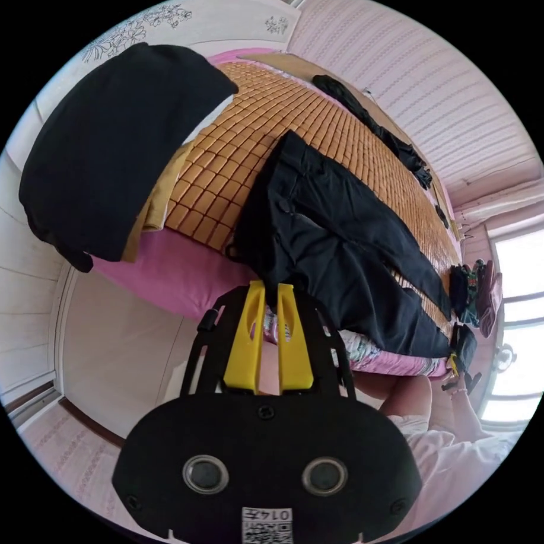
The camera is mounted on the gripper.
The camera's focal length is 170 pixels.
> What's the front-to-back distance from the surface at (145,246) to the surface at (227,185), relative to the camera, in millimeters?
55
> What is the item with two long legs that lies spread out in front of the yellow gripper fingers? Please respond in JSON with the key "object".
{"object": "black pants"}
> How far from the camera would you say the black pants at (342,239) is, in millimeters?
304
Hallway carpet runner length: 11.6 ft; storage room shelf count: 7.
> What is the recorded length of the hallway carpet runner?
11.6 ft
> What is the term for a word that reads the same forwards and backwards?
A palindrome
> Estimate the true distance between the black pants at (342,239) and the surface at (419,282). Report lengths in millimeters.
405
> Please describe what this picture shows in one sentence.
A gripper with yellow fingers is positioned before a bed covered with a brown tiled mat, on which dark clothing is laid out, in a room with pale pink patterned walls and a bright window.
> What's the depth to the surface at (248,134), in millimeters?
308
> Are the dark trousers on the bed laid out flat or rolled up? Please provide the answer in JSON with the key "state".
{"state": "laid out flat"}
